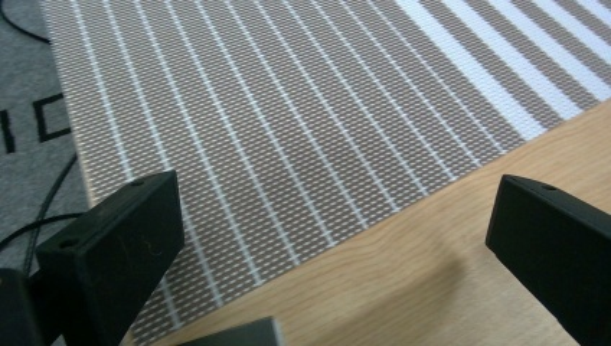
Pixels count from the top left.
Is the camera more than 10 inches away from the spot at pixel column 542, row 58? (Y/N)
N

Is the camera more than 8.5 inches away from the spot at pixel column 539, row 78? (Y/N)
N

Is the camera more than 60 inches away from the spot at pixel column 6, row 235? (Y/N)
N

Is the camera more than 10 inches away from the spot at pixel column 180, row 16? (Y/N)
N

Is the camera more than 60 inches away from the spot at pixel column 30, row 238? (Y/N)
N

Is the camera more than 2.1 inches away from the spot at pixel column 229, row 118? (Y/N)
Y

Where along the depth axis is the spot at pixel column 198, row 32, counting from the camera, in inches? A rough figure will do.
The depth is 5 inches.

